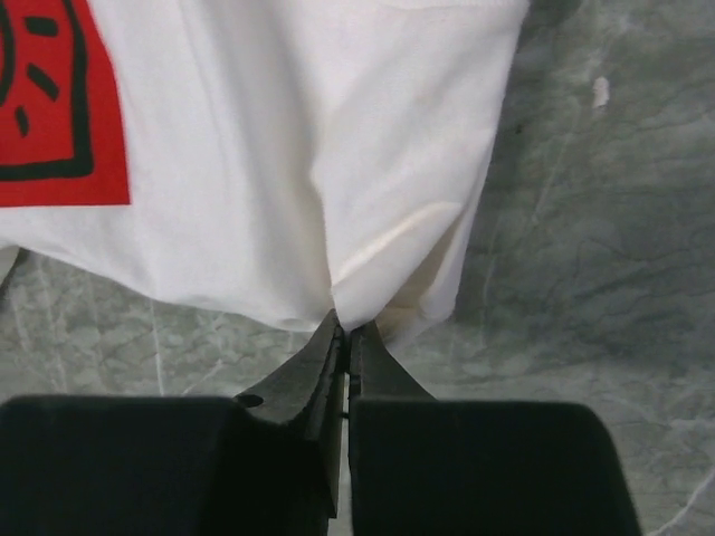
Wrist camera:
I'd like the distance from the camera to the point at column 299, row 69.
Around 13.5 centimeters.

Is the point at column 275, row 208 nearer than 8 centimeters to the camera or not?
No.

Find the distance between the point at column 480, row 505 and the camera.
Around 2.9 centimeters.

